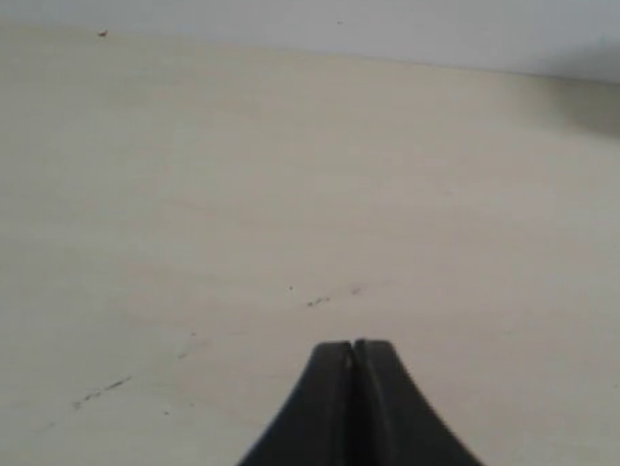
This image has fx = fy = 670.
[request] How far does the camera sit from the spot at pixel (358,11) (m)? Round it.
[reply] 0.63m
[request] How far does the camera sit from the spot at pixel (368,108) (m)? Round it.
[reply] 0.58m
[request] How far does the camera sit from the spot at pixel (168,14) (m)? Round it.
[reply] 0.65m
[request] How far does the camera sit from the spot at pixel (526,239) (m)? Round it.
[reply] 0.44m
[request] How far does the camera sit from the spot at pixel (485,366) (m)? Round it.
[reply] 0.35m
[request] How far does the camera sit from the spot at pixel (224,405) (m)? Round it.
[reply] 0.32m
